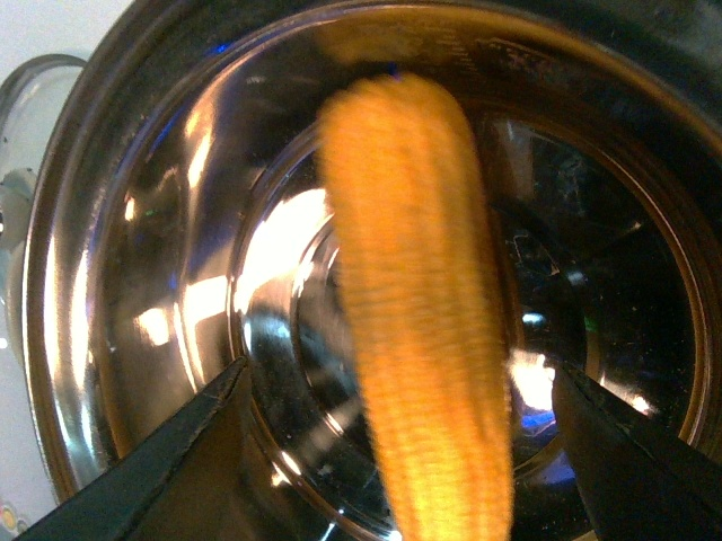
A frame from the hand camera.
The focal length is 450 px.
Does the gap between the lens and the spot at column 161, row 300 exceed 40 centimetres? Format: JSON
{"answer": false}
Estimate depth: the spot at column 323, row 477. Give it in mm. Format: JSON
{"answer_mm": 210}
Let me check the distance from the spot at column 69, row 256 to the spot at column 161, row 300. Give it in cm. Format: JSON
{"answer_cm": 4.1}
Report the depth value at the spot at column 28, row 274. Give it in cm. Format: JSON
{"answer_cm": 15.9}
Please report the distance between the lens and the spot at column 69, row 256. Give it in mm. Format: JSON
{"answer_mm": 158}
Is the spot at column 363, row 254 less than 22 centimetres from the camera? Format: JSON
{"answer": true}
